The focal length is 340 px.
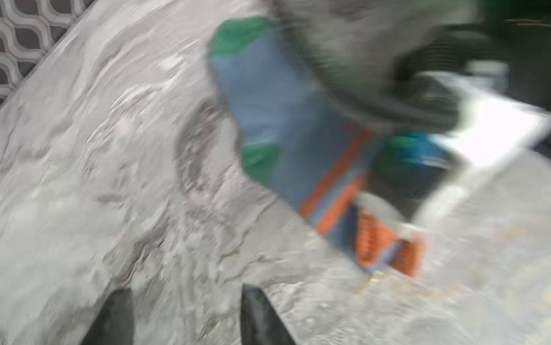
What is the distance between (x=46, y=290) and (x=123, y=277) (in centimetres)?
10.6

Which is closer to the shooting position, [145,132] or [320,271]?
[320,271]

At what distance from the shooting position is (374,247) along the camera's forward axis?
11.93 inches

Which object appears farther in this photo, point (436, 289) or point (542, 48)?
point (436, 289)

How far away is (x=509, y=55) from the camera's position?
20.3 cm

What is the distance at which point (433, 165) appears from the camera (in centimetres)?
18.4

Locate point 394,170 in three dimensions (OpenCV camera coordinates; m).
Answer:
(0.054, -0.003, 0.189)

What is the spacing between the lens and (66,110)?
1.467 feet

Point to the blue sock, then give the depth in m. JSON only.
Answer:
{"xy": [280, 121], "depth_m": 0.376}

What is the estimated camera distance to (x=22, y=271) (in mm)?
386

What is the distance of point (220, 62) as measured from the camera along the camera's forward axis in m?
0.413

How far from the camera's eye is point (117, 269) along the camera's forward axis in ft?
1.196

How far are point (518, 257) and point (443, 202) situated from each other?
0.535ft

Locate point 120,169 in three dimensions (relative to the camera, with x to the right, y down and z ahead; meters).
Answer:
(-0.190, -0.002, 0.400)

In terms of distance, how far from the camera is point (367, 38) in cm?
38.3

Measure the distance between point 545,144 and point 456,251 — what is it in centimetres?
12.5

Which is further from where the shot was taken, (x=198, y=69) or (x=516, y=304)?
(x=198, y=69)

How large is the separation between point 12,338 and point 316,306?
34.0cm
